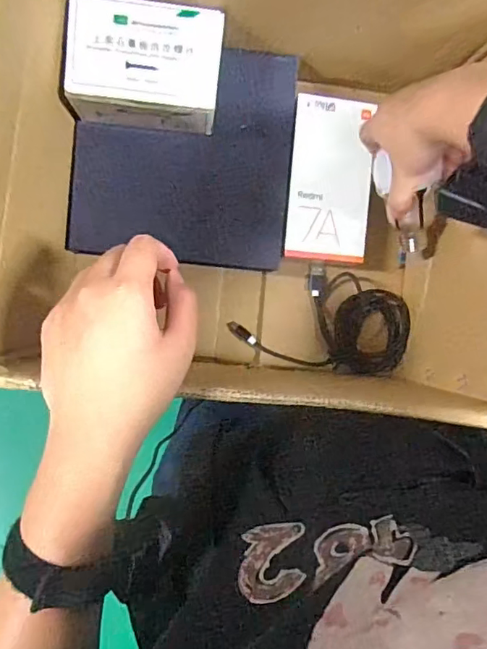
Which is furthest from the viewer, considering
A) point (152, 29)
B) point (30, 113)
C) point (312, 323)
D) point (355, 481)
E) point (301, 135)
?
point (312, 323)

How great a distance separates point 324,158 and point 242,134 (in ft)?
0.277

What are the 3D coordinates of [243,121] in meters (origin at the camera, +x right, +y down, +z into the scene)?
(0.000, -0.199, 0.509)

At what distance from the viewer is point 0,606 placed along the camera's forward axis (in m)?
0.283

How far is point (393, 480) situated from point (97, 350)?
21.1 cm

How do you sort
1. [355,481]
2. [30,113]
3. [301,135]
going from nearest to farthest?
[355,481] → [30,113] → [301,135]

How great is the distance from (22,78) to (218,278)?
0.844ft

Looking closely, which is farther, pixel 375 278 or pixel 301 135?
pixel 375 278

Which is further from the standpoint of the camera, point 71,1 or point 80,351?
point 71,1

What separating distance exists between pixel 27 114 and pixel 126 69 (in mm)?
97

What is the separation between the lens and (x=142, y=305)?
28.2 centimetres

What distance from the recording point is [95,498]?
0.270m

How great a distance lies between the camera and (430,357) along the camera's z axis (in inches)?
19.59

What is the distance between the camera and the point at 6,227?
0.359m

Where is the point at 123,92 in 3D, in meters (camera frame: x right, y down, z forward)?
(-0.099, -0.191, 0.432)

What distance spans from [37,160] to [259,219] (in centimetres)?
20.7

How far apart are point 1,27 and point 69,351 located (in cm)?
20.1

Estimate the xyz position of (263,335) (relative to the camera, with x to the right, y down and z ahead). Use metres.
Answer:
(0.022, 0.012, 0.557)

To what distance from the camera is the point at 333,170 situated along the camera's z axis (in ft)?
1.662

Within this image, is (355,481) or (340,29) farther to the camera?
(340,29)

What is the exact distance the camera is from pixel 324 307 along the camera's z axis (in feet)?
1.825

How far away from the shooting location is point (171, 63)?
1.431 feet

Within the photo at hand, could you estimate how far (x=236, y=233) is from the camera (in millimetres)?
515
